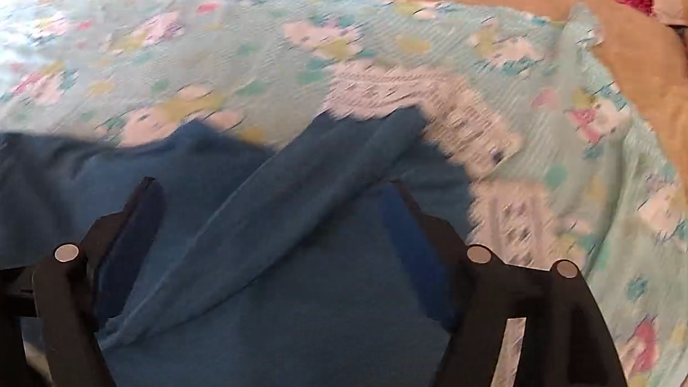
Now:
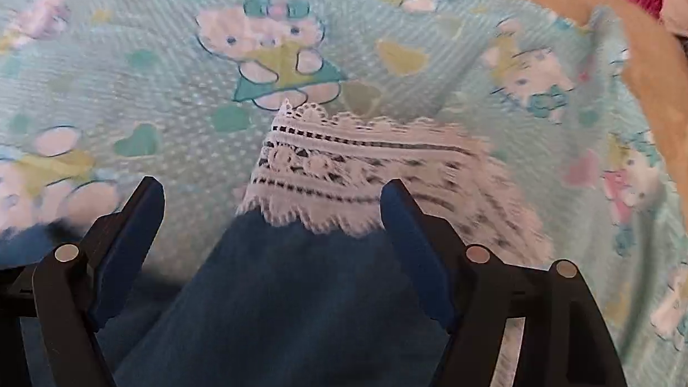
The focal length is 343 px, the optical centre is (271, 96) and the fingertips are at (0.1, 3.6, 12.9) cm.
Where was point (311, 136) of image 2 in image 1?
[357, 78]
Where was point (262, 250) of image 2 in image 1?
[328, 131]
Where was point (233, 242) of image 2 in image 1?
[311, 130]
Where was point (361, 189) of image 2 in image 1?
[386, 101]
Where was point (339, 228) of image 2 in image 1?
[372, 118]
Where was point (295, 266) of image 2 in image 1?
[349, 133]
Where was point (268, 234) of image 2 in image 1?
[332, 123]
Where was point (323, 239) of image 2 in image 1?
[362, 123]
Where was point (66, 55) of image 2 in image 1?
[189, 48]
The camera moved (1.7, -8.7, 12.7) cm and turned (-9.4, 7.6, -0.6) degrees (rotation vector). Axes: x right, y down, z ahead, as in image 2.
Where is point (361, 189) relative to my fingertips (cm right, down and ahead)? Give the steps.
Same point in image 1: (386, 101)
Lens distortion: small
Without the rotation = (386, 101) rotated by (9.4, -7.6, 0.6) degrees = (338, 46)
Disparity in y = 46 - 189 = -143 px
Pixels from centre = 46 - 96 = -50 px
Depth = (focal length * move down - pixels from centre * move ahead) / disparity = (343 * (-8.7) - (-50) * 12.7) / (-143) = (-2984.1 - (-635)) / (-143) = -2349.1 / (-143) = 16.4 cm
Right of the camera: about 4.5 cm
Down from the camera: about 4.7 cm
From the fingertips = (right, down, depth) - fingertips = (4.5, 4.7, 16.4) - (0.1, 3.6, 12.9) = (4.4, 1.1, 3.5) cm
Would the fingertips close on that exact spot? no
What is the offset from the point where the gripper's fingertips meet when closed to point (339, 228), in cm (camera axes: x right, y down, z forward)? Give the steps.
Same point in image 1: (372, 118)
Lens distortion: small
Without the rotation = (372, 118) rotated by (9.4, -7.6, 0.6) degrees = (324, 62)
Disparity in y = 62 - 228 = -166 px
Pixels from centre = 62 - 96 = -34 px
Depth = (focal length * move down - pixels from centre * move ahead) / disparity = (343 * (-8.7) - (-34) * 12.7) / (-166) = (-2984.1 - (-431.8)) / (-166) = -2552.3 / (-166) = 15.4 cm
Right of the camera: about 3.3 cm
Down from the camera: about 6.3 cm
From the fingertips = (right, down, depth) - fingertips = (3.3, 6.3, 15.4) - (0.1, 3.6, 12.9) = (3.2, 2.7, 2.5) cm
Would the fingertips close on that exact spot? no
